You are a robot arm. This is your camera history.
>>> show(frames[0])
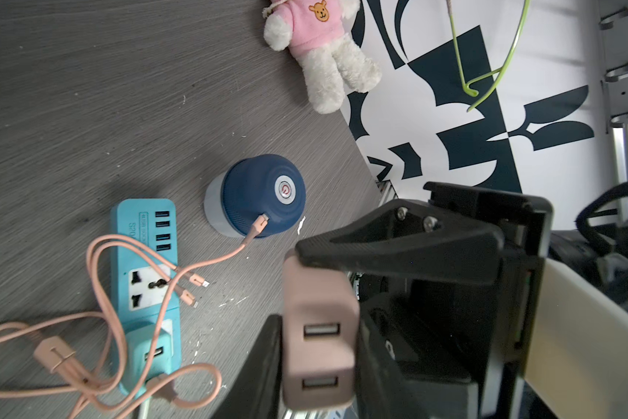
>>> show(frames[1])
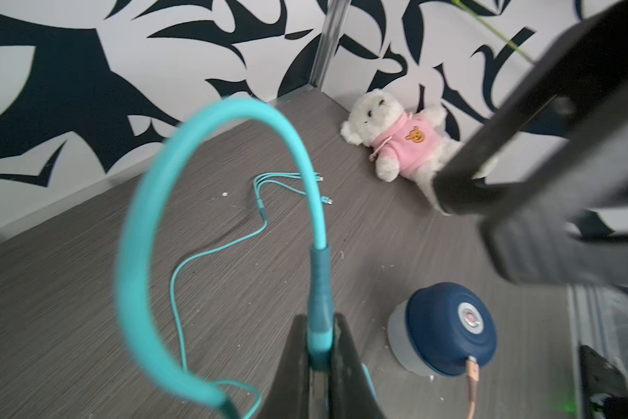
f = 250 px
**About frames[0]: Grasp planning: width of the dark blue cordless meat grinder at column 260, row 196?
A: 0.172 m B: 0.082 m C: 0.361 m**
B

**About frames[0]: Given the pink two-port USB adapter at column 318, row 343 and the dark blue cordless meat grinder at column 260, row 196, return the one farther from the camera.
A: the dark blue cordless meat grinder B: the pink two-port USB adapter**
A

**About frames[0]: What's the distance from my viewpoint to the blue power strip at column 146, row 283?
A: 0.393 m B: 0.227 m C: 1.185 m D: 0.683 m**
B

